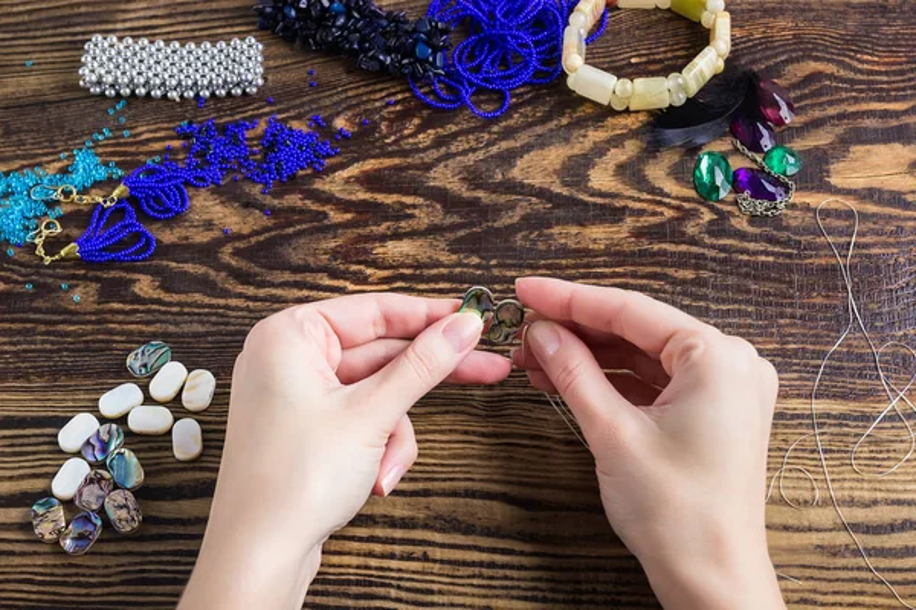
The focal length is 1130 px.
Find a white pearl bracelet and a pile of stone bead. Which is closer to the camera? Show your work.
White pearl bracelet: pixel (171, 67), depth ≈ 56.2 cm
Pile of stone bead: pixel (110, 453), depth ≈ 50.3 cm
Compare the depths: 50.3 < 56.2
Closer to the camera: pile of stone bead
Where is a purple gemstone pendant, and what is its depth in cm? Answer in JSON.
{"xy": [759, 185], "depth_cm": 53.0}
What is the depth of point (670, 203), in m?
0.533
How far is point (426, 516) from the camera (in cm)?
48.7
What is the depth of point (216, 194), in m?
0.547
